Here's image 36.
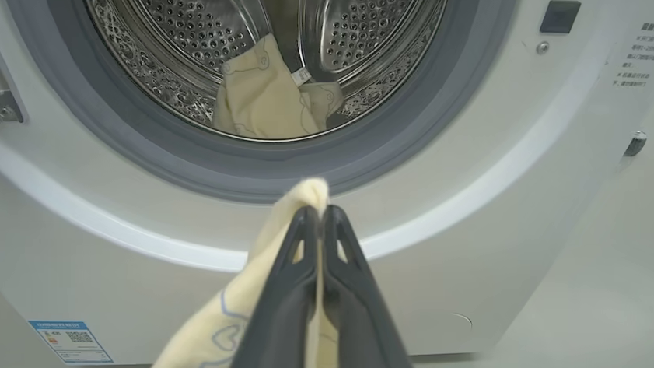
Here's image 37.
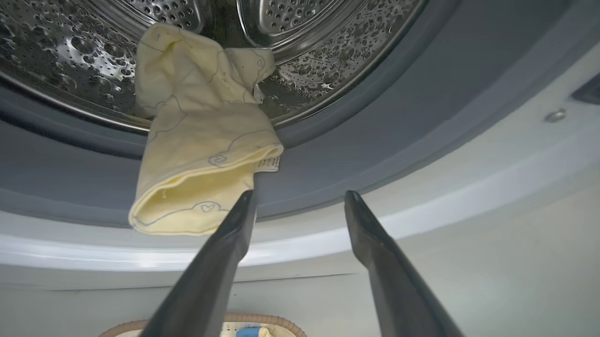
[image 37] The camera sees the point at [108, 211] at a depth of 0.16 m.
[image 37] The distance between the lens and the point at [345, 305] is 0.48 m.
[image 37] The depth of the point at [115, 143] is 0.18 m.
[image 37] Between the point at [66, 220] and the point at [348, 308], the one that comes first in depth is the point at [66, 220].
